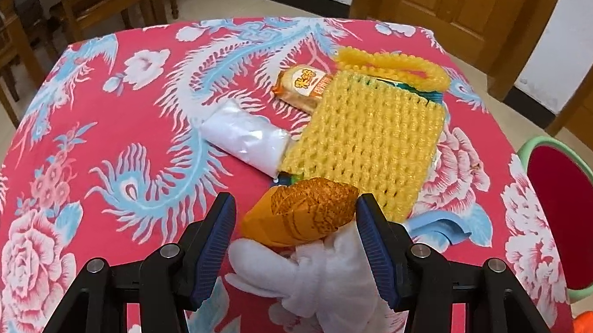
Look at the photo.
Question: For a loop over y counting up from 0 in top-left-origin pixel coordinates, which is reached first, the snack wrapper at (304, 88) or the white tissue?
Answer: the snack wrapper

Question: If you index the photo as a matrix with rows counted from the top, does the white tissue sit in an earlier row than the snack wrapper at (304, 88)?
Answer: no

Question: Scanning this photo from top to bottom, which do you reach first, the white wrapper at (246, 136) or the orange wrapper at (304, 212)?
Answer: the white wrapper

Question: Would a camera move just long enough to touch the orange wrapper at (304, 212) be too short to touch the white wrapper at (246, 136)?
Answer: yes

